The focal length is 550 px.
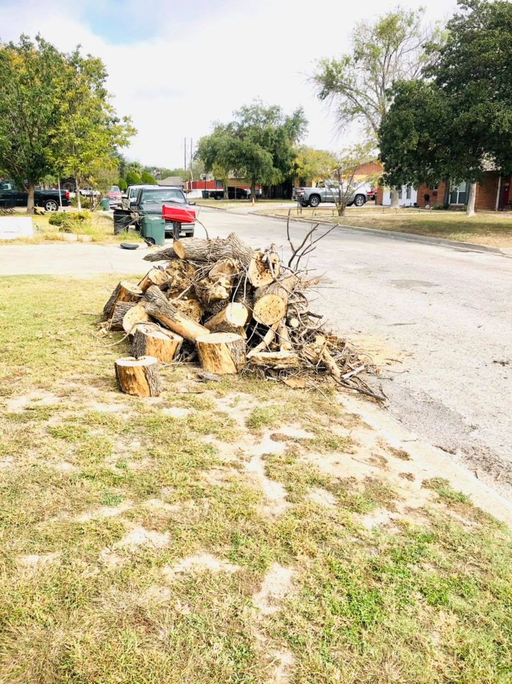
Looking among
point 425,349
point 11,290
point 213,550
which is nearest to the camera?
point 213,550

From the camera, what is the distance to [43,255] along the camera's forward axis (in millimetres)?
15164

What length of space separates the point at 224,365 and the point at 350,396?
1220 mm

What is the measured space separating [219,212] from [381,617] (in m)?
38.8

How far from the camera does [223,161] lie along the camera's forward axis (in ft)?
173

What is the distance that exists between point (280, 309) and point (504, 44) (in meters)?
17.6

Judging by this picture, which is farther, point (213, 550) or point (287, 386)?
point (287, 386)

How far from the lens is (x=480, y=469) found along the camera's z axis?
3604mm

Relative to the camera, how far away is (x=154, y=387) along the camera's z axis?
15.3ft

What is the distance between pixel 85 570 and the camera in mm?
2480

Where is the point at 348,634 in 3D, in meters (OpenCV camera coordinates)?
(0.37, 1.16, 2.17)

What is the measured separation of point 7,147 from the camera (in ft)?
83.3

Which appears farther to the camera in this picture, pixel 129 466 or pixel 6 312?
pixel 6 312

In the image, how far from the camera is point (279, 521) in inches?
113

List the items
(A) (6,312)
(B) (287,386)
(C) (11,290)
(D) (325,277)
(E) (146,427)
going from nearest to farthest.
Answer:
(E) (146,427)
(B) (287,386)
(A) (6,312)
(C) (11,290)
(D) (325,277)

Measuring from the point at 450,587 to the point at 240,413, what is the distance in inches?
86.6

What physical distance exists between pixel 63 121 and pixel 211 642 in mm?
27281

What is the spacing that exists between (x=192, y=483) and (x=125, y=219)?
18076 mm

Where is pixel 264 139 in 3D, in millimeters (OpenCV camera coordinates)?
(878, -20070, 54375)

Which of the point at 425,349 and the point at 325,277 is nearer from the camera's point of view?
the point at 425,349

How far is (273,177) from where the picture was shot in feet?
177

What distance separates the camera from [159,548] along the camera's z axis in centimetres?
265

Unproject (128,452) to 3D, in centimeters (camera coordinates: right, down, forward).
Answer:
(-84, 73, 362)
